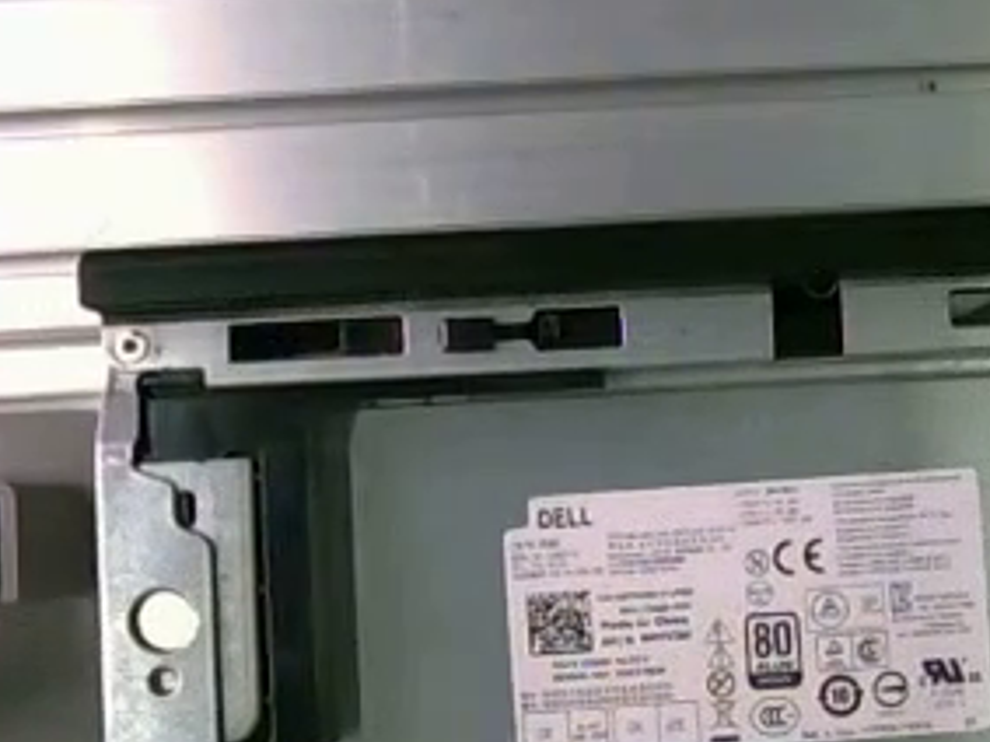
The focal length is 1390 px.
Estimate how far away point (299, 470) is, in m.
0.212
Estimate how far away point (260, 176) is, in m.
0.382
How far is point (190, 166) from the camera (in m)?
0.381
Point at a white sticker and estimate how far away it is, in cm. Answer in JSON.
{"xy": [732, 614], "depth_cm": 22.2}
